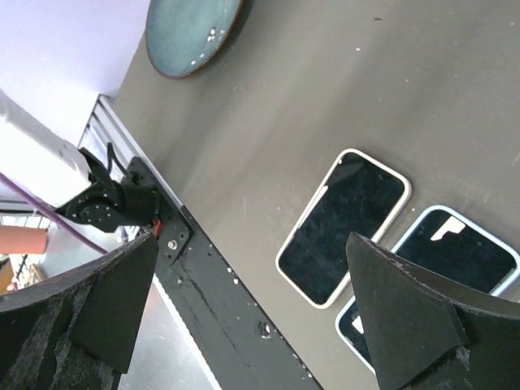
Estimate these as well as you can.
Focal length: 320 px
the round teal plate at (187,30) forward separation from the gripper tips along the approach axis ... 418 mm.
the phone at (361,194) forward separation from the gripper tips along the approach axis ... 112 mm.
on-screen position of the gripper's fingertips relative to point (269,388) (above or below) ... Above.
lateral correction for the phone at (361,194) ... 99 mm right.
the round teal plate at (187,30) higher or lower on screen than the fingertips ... Higher.
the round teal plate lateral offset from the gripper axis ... 104 mm left.
